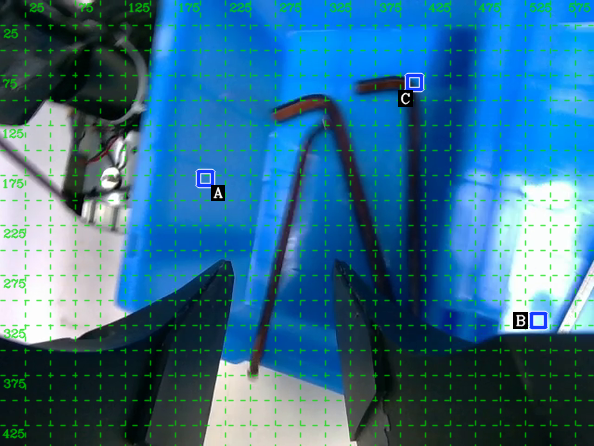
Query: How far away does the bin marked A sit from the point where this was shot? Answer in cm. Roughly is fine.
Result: The bin marked A sits about 21 cm away.
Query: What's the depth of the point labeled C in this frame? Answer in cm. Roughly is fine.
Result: The depth is 23 cm.
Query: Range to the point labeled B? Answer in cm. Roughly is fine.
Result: The point labeled B sits about 20 cm away.
